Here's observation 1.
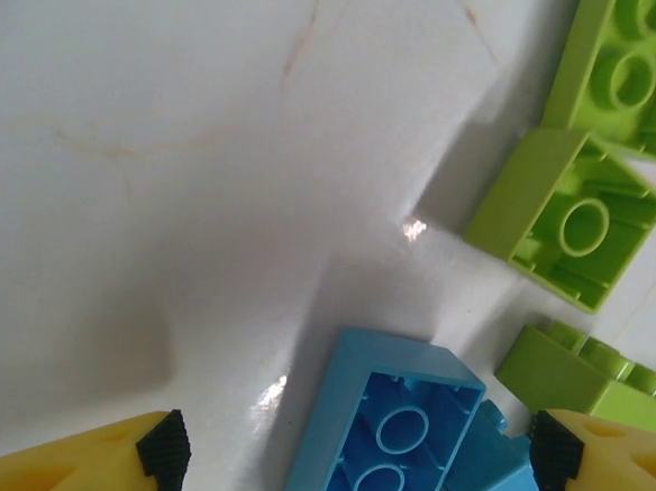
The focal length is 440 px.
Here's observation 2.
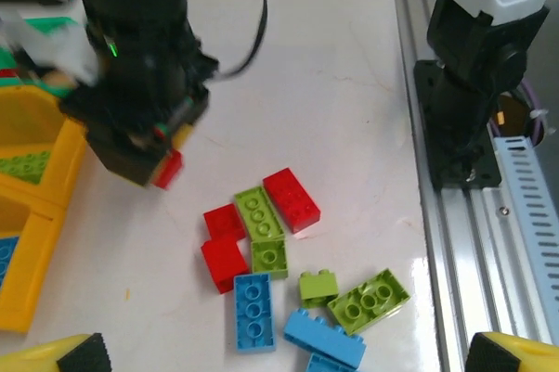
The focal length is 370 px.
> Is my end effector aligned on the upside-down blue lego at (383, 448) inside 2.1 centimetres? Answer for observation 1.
Yes.
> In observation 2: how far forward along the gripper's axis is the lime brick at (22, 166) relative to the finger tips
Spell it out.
Thirty-two centimetres.
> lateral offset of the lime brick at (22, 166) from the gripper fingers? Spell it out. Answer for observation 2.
Left: twenty-nine centimetres.
